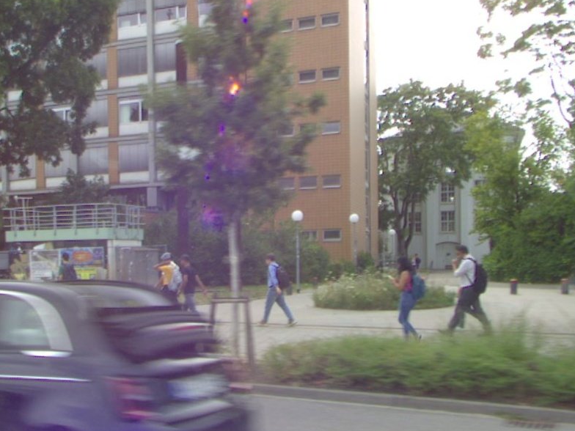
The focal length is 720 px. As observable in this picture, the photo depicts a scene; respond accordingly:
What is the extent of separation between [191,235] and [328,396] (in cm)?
2724

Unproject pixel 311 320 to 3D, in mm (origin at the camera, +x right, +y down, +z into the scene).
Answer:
(574, 2534, 18104)

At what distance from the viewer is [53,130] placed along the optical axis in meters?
34.6

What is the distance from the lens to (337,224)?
51.6 meters

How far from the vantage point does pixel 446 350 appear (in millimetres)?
9215

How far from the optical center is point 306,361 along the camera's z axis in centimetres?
956

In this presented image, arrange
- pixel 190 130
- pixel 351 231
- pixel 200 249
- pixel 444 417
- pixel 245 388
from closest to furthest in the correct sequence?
pixel 245 388
pixel 444 417
pixel 190 130
pixel 200 249
pixel 351 231

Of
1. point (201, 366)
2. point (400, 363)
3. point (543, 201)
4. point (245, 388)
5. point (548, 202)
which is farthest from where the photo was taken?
point (543, 201)

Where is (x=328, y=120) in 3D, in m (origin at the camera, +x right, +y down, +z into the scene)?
(0.61, -1.43, 11.75)

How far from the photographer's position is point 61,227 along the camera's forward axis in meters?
29.2

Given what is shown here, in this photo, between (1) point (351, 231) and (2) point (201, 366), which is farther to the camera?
(1) point (351, 231)

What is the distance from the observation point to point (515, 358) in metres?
9.12

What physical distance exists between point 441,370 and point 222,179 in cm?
386

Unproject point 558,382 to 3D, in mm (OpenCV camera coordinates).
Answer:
(2934, 1791, 8342)

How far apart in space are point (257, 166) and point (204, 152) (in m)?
0.84

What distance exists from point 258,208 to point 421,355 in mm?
2895

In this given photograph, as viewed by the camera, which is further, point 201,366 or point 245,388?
point 245,388

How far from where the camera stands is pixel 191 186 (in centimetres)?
1035

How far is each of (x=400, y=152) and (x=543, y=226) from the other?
128 feet

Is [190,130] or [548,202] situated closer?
[190,130]

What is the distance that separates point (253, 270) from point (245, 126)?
24373 mm

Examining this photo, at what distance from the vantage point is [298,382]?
9.63 meters

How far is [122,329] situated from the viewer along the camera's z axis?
12.8 ft
